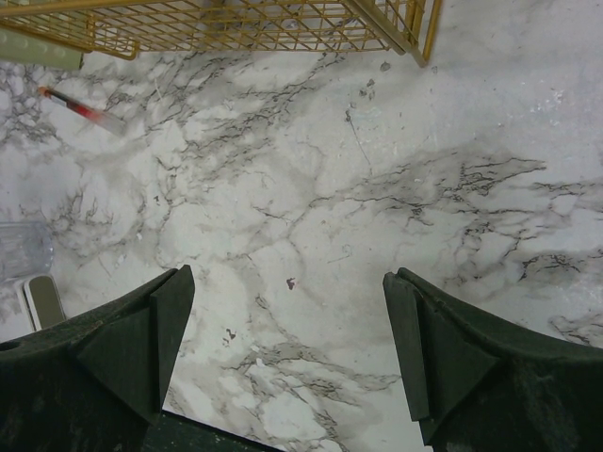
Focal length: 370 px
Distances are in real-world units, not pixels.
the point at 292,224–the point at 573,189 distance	16.4 centimeters.
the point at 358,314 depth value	24.6 centimeters.
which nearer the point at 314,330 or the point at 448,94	The point at 448,94.
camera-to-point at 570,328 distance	18.6 centimeters.
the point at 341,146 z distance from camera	23.6 centimeters.
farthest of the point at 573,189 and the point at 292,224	The point at 292,224.
